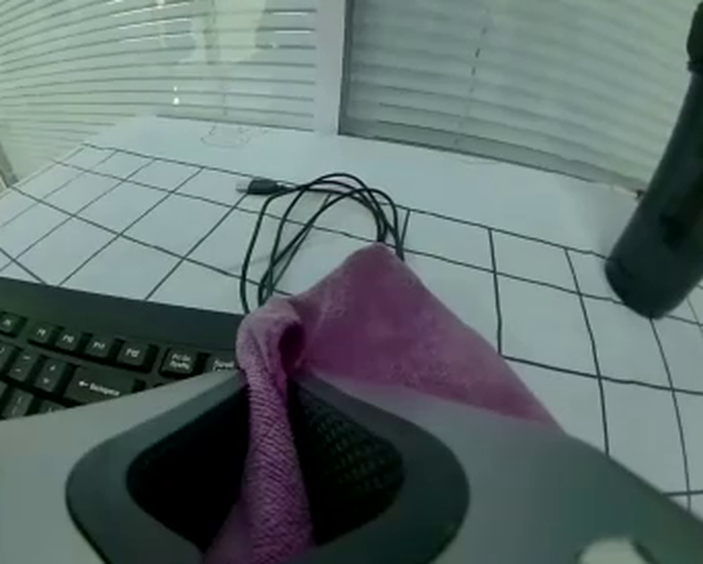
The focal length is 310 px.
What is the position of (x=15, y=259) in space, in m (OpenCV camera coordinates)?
(-0.263, -0.004, 0.158)

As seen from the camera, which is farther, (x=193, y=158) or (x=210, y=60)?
(x=210, y=60)

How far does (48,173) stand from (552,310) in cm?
50.8

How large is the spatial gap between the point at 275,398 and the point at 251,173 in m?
0.238

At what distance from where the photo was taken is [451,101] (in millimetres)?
339

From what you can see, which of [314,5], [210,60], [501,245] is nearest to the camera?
[501,245]

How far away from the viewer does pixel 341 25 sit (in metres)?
0.272

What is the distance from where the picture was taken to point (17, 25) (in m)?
0.251

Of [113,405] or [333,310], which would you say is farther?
[333,310]

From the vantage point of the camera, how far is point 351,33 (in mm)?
290

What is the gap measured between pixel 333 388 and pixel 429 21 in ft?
1.220

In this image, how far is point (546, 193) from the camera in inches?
11.97

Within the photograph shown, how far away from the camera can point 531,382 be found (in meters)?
0.168

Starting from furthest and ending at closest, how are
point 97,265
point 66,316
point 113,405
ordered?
point 97,265, point 66,316, point 113,405

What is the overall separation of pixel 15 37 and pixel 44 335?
0.766 metres

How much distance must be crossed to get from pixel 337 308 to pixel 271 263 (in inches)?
3.20

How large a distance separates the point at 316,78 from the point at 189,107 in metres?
0.220

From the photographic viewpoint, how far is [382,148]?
13.16 inches

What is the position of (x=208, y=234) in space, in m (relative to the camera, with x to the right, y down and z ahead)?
(-0.105, -0.033, 0.210)

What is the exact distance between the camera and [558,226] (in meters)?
0.267

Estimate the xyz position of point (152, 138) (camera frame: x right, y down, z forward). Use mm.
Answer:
(-251, -180, 313)

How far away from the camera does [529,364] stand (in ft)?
0.578

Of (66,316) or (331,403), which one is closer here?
(331,403)
